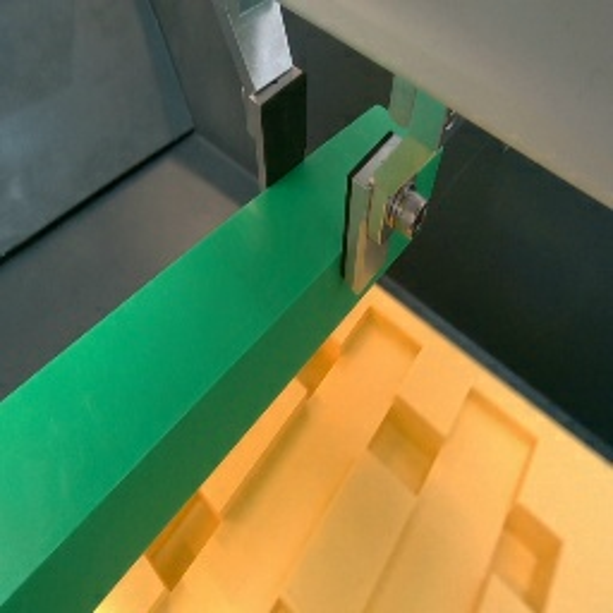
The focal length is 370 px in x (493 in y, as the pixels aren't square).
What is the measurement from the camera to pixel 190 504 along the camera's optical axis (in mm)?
205

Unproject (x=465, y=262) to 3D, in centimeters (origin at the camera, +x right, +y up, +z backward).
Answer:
(12.8, 2.5, -28.7)

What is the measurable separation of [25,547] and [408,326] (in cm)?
21.2

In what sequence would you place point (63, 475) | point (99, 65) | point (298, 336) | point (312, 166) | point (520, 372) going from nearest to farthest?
point (63, 475), point (298, 336), point (312, 166), point (520, 372), point (99, 65)

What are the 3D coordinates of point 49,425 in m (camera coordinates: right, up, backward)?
(-0.062, -0.022, -0.092)

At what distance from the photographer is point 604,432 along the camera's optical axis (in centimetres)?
26.0

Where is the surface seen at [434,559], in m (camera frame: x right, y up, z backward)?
(0.067, -0.095, -0.185)

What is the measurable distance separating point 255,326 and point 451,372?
0.161 m

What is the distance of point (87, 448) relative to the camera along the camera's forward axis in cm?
8.9

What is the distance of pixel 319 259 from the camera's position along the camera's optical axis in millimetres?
124

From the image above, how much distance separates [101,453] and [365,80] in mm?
282

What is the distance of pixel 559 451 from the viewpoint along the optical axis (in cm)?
20.4

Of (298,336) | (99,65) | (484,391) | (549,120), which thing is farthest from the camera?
(99,65)

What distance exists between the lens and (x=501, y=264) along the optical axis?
0.270m

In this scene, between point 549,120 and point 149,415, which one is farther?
point 149,415

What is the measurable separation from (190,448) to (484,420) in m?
0.186

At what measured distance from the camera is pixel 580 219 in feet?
0.754

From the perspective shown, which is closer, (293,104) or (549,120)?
(549,120)

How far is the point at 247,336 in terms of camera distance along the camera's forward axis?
108mm

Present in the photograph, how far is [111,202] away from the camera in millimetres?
381

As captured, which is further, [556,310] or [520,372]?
[520,372]

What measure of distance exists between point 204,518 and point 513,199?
24.7cm

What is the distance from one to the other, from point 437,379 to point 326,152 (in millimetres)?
129
